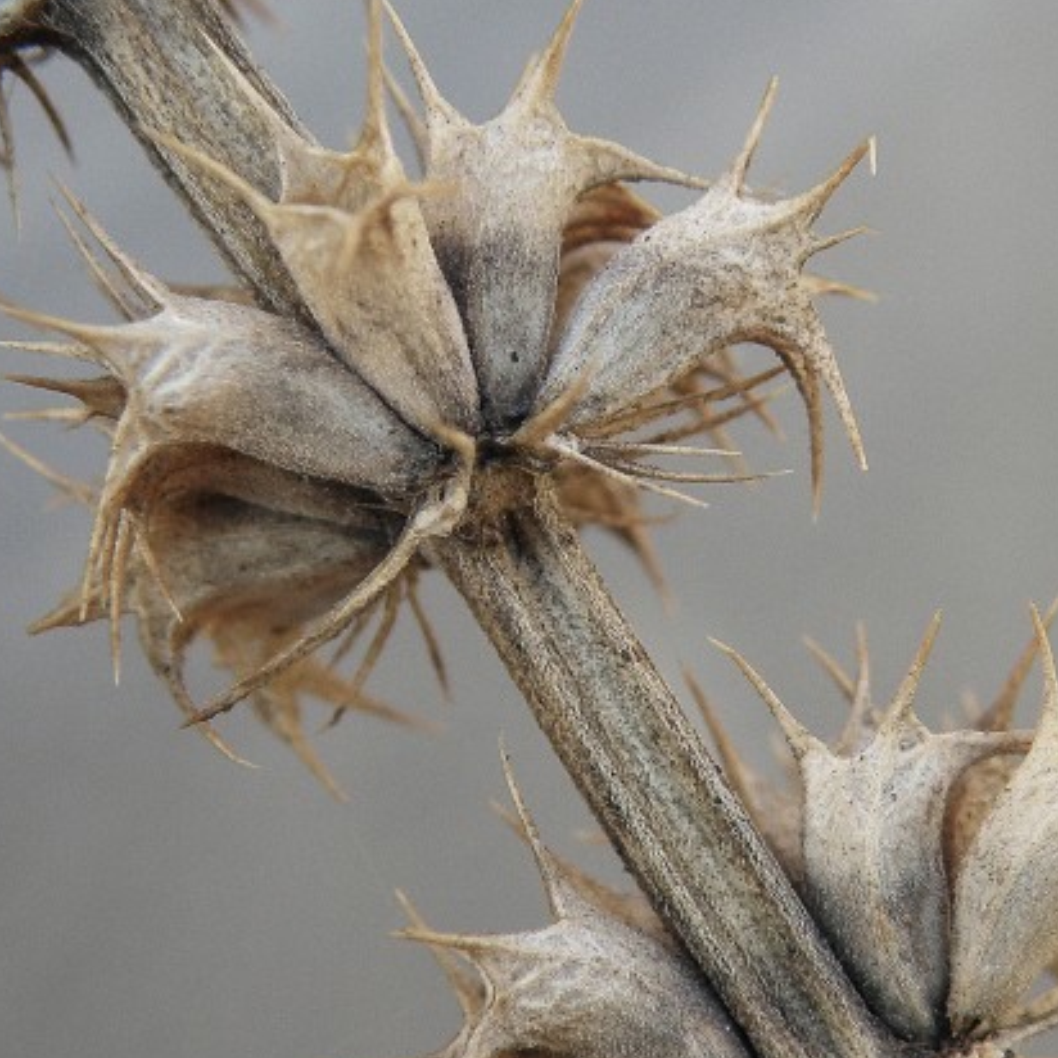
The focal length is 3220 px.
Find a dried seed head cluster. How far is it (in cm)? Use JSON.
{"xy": [419, 373], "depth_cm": 8.4}
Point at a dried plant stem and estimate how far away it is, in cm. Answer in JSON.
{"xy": [812, 1038], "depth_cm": 8.8}
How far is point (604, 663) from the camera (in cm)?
8.8
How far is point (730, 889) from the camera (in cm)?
8.8
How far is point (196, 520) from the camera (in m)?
0.090
